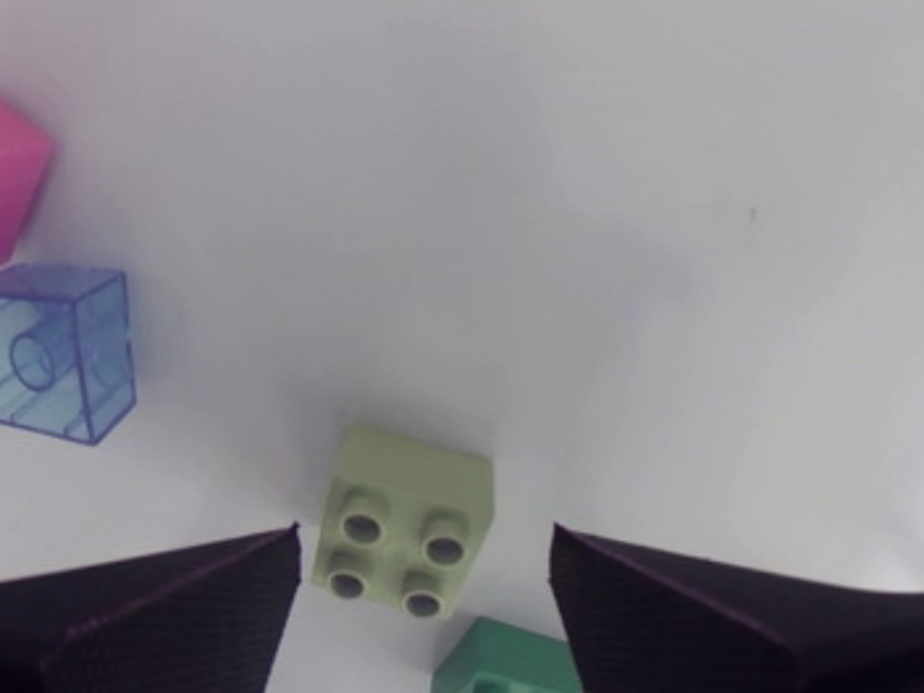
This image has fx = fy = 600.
Grasp planning: width of the lime brick? [inches] Approximately 1.2 inches.
